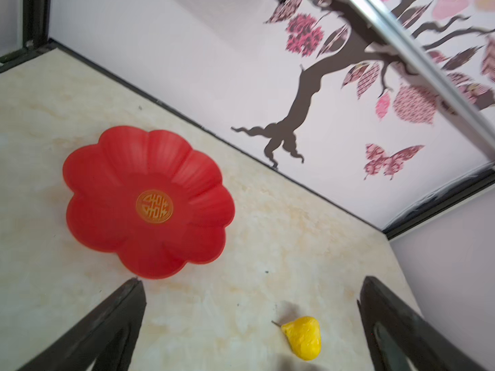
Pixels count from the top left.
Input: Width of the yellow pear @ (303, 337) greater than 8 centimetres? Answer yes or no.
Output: No.
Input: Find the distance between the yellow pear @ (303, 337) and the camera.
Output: 35 centimetres.
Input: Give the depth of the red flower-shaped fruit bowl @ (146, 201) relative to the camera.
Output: 38 centimetres.
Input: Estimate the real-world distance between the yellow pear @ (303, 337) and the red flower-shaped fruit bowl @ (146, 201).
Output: 32 centimetres.
